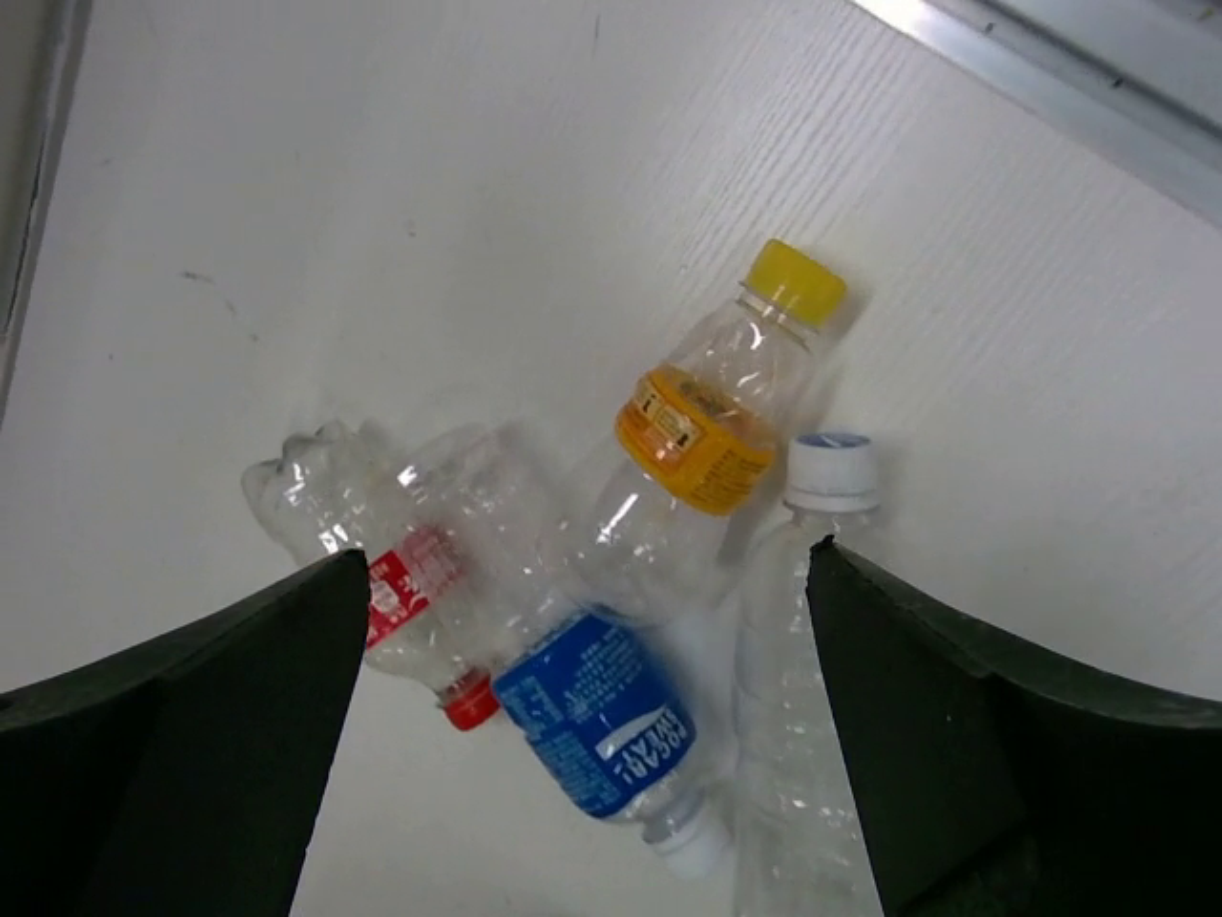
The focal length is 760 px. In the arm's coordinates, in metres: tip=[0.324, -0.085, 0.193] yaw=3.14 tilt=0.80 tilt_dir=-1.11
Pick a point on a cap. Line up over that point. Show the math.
Cap: pixel (783, 276)
Where the gripper would land: (748, 463)
Offset right in the image ≈ 0.009 m
Offset up in the image ≈ 0.061 m
Image right, in the arm's axes = (cos(yaw), sin(yaw)) = (cos(3.14), sin(3.14)) = (-1.000, 0.002)
Image up, in the arm's axes = (-sin(yaw), cos(yaw)) = (-0.002, -1.000)
Move = offset right × image right + offset up × image up = 0.009 × (-1.000, 0.002) + 0.061 × (-0.002, -1.000) = (-0.009, -0.061) m
New position = tip + move = (0.324, -0.085) + (-0.009, -0.061) = (0.315, -0.146) m
Length of the move = √((-0.009)² + (-0.061)²) = 0.062 m
Lined up to begin with (within 0.02 m)? 0.062 ≥ 0.02, so no
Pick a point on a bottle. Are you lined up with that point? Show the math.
Bottle: pixel (804, 864)
Where the gripper would land: (748, 463)
Offset right in the image ≈ 0.014 m
Offset up in the image ≈ -0.187 m
Image right, in the arm's axes = (cos(yaw), sin(yaw)) = (cos(3.14), sin(3.14)) = (-1.000, 0.002)
Image up, in the arm's axes = (-sin(yaw), cos(yaw)) = (-0.002, -1.000)
Move = offset right × image right + offset up × image up = 0.014 × (-1.000, 0.002) + (-0.187) × (-0.002, -1.000) = (-0.014, 0.187) m
New position = tip + move = (0.324, -0.085) + (-0.014, 0.187) = (0.310, 0.102) m
Length of the move = √((-0.014)² + 0.187²) = 0.188 m
Lined up (within 0.02 m)? 0.188 ≥ 0.02, so no
